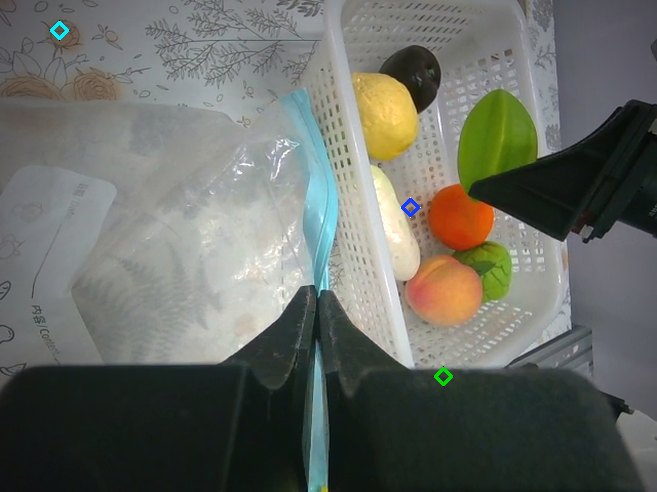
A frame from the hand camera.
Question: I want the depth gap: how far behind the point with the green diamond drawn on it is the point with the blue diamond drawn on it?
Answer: 423 mm

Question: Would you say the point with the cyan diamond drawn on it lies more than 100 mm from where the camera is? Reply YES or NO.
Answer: YES

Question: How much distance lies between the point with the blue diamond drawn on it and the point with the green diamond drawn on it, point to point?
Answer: 437 mm

